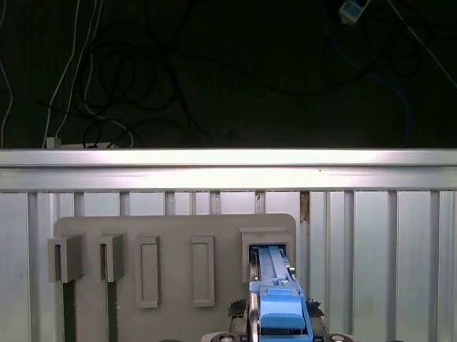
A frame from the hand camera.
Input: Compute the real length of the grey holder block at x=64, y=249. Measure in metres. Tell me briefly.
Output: My estimate is 0.036 metres.
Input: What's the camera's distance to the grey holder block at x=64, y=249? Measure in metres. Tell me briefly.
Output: The grey holder block at x=64, y=249 sits about 0.241 metres away.
